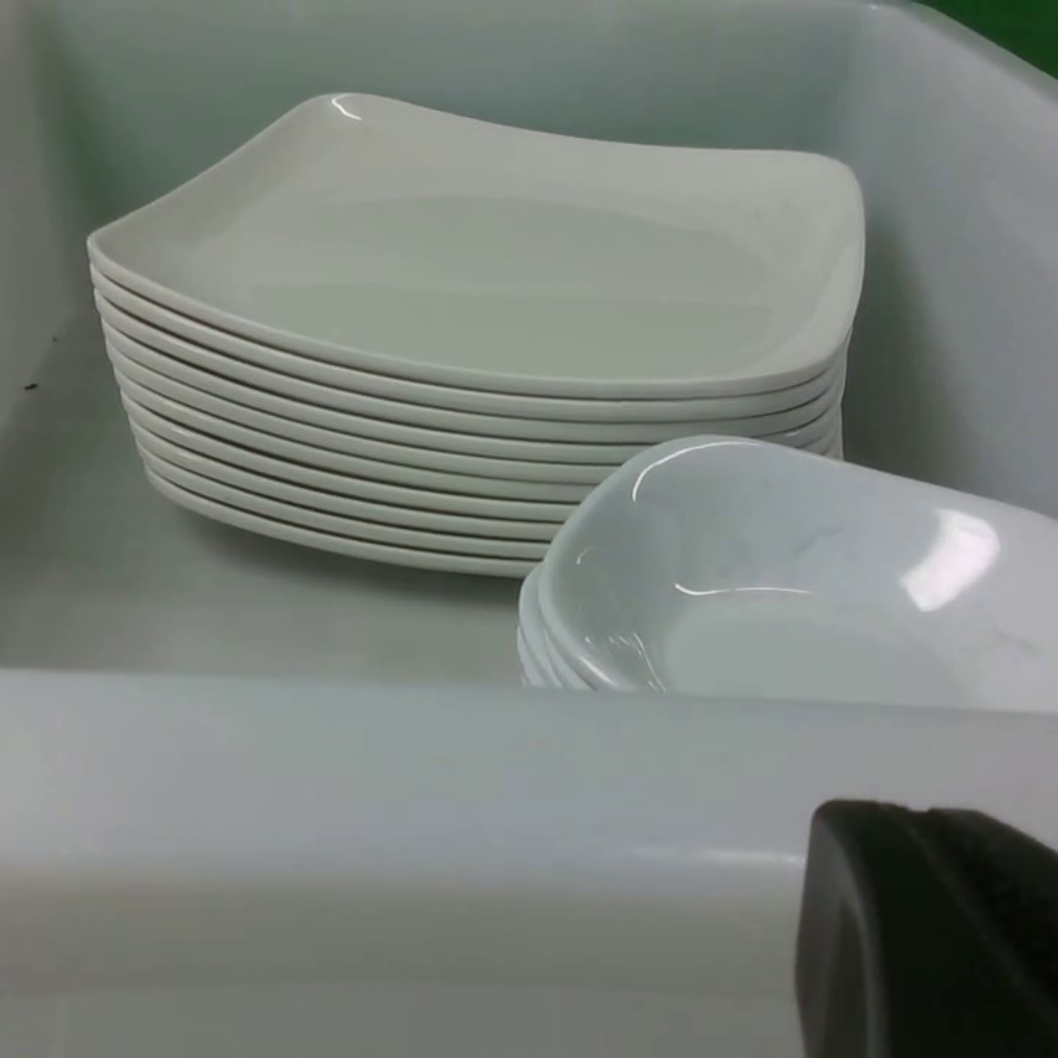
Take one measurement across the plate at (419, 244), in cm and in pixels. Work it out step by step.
Real span ~ 24.3 cm
Edges: (148, 206), (857, 299)
Span in the image = sqrt((857 - 148)**2 + (299 - 206)**2) = 715 px
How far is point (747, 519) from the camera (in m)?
0.343
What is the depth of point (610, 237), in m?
0.514
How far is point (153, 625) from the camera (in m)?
0.416
